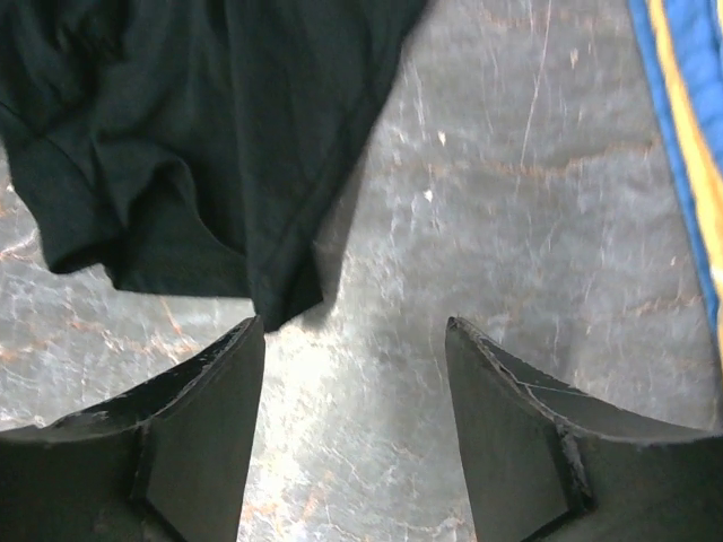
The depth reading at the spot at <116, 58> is 23.8 cm.
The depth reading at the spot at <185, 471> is 8.0 cm.
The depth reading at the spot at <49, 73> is 22.3 cm.
